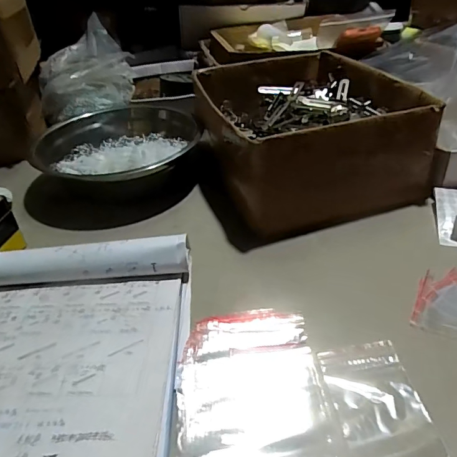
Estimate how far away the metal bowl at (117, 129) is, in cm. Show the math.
Endpoints: (30, 164), (200, 136)
Physical span ≈ 26.4 cm
Span in the image = √((200 − 30)² + (164 − 136)²) = 172 px
Focal length ≈ 420 px
Depth = focal length × physical span / span in the image = 420 × 26.4 / 172 = 64.5 cm
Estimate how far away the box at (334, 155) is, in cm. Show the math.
Endpoints: (195, 105), (444, 105)
Physical span ≈ 36.6 cm
Span in the image = 444 − 195 = 249 px
Depth = focal length × physical span / span in the image = 420 × 36.6 / 249 = 61.7 cm
